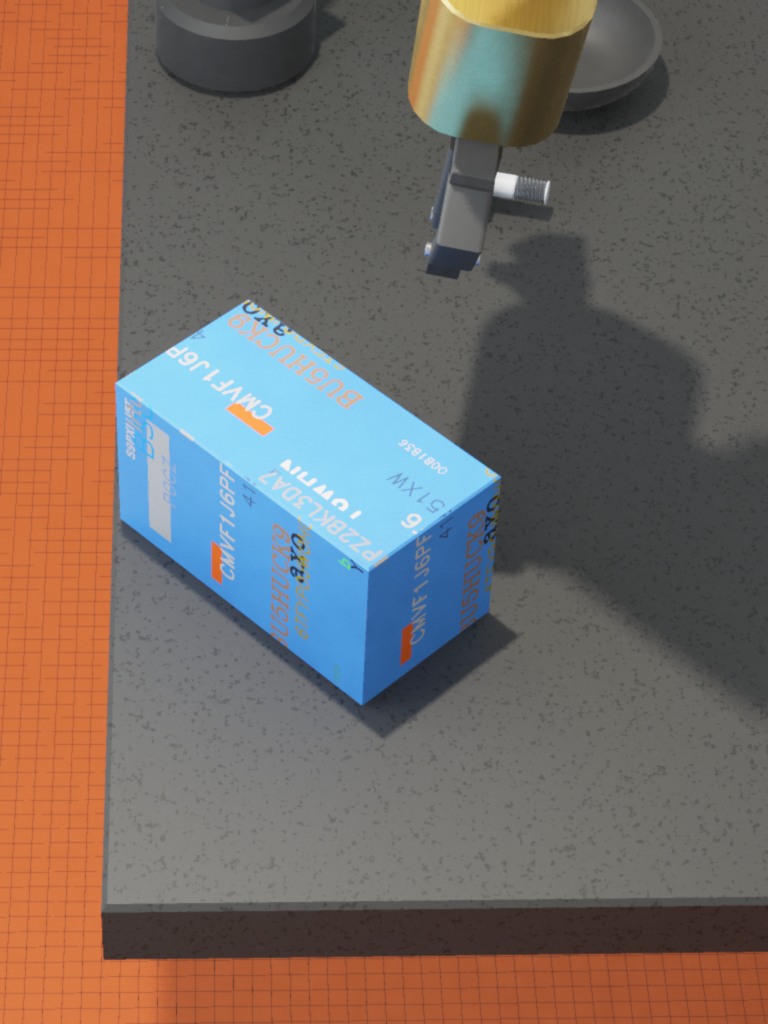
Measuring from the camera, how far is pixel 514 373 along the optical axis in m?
1.167

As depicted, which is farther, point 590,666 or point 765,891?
point 590,666

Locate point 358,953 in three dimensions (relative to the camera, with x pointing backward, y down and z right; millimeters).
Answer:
(-1004, 147, -8)

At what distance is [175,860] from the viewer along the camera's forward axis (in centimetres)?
99.5

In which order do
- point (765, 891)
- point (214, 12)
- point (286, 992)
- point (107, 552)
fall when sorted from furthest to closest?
1. point (107, 552)
2. point (286, 992)
3. point (214, 12)
4. point (765, 891)

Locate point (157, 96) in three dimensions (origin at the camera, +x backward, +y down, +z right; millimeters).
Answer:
(-1279, -176, -96)

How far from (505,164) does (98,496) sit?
0.864 m

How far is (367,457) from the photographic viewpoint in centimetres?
103.2

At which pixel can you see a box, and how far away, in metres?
(306, 499), 1.017 metres

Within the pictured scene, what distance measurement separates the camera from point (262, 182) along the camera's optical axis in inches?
48.89

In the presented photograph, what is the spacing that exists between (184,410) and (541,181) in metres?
0.244

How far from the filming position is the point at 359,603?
1.011 metres

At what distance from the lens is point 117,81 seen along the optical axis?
7.863ft

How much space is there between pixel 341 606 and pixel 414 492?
4.6 cm

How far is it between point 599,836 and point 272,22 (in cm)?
41.9

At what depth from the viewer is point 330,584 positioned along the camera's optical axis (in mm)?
1018

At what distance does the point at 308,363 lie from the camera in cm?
106.4
